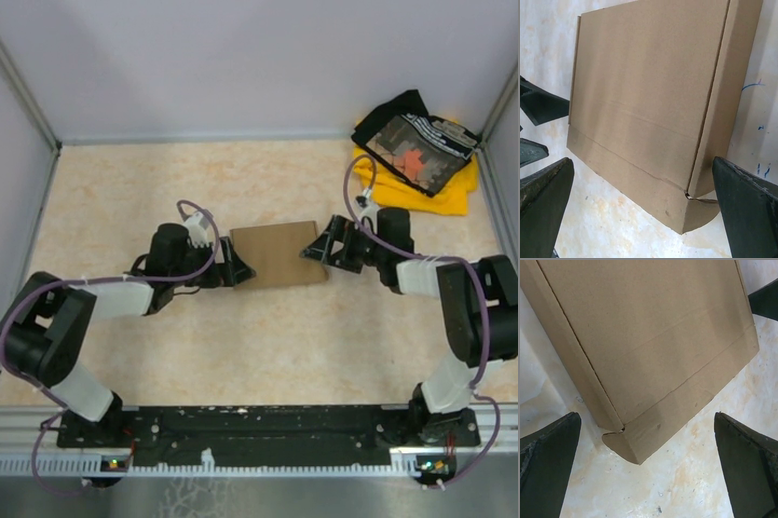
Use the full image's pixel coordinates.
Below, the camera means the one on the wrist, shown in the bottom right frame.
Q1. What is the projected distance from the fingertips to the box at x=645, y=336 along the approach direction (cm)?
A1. 5.2

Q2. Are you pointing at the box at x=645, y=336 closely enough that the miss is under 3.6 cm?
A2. Yes

